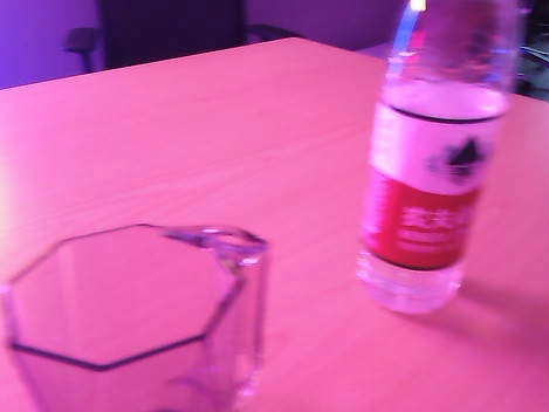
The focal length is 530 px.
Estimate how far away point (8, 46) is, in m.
1.677
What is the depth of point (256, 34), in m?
1.647
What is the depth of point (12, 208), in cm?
43.1
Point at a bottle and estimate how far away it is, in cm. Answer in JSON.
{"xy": [451, 62], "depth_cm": 24.8}
